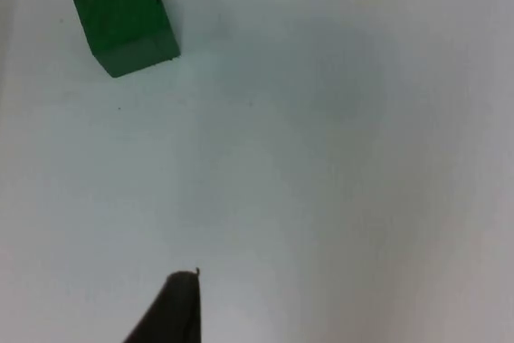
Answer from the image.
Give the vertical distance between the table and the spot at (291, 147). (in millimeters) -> 0 mm
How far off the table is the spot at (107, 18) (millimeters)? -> 49 mm
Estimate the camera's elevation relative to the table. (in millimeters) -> 353 mm
